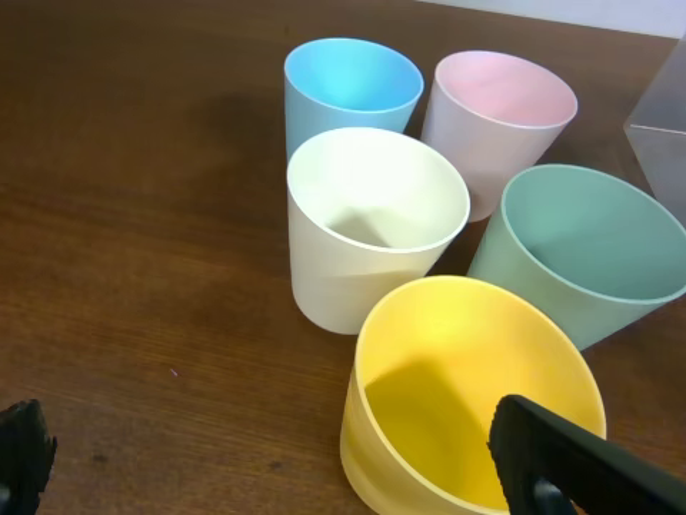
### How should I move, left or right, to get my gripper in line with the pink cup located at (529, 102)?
right

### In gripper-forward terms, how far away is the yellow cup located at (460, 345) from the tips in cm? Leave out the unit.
7.9

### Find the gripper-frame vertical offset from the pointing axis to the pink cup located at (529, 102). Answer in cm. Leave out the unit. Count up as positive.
3.5

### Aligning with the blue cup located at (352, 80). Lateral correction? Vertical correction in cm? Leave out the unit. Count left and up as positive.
(-4.7, 4.5)

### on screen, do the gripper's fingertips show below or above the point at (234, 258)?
Below.

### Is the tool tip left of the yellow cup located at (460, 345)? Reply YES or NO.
YES.

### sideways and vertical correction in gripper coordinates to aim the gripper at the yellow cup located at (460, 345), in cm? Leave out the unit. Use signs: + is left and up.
(-7.4, -4.0)

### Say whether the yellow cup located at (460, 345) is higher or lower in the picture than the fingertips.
Higher.

